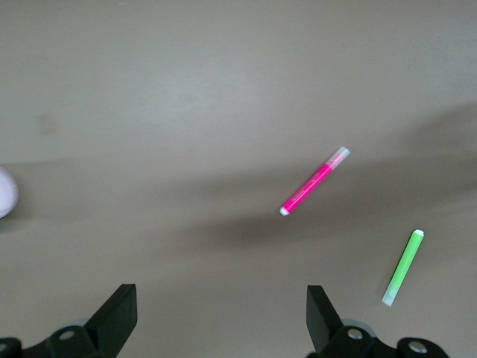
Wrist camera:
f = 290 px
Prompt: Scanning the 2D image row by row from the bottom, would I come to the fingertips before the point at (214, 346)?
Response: no

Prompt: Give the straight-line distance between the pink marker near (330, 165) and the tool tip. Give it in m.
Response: 0.31

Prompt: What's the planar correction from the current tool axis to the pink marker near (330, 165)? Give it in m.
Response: right by 0.14, up by 0.06

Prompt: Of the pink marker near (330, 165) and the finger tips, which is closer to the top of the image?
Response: the pink marker near (330, 165)

